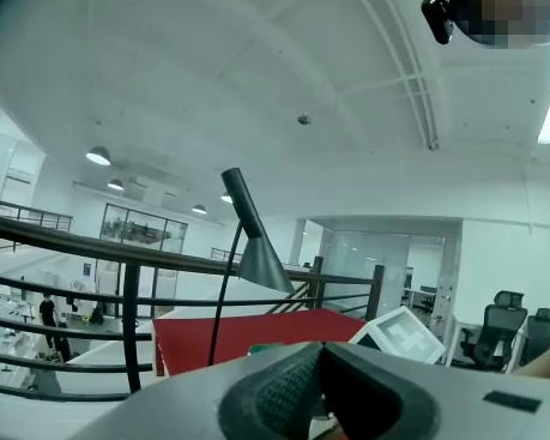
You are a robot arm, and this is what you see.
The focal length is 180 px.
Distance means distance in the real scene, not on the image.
<question>Next, the distance between pixel (308,253) and pixel (467,260). Round it. Tell me briefly.</question>
<answer>367 cm</answer>
<question>Estimate, in the real 3D scene, the distance from pixel (282,185) to pixel (469,178). Round it. Tell me briefly.</question>
<answer>roughly 410 cm</answer>
<question>Is it the case that pixel (176,184) lies farther from the camera than pixel (469,178)? Yes or no?</question>
<answer>Yes.</answer>
<question>Check the photo: how much farther is pixel (282,185) than pixel (460,259)? Round it. Tell me briefly.</question>
<answer>Estimated 317 cm.</answer>
<question>For pixel (200,198) and pixel (467,260), how much farther from the camera is the first? Round it. Tell me briefly.</question>
<answer>Approximately 543 cm.</answer>
<question>Range to pixel (308,253)? Round it. Answer in a sentence.</question>
<answer>Pixel (308,253) sits about 478 cm away.</answer>
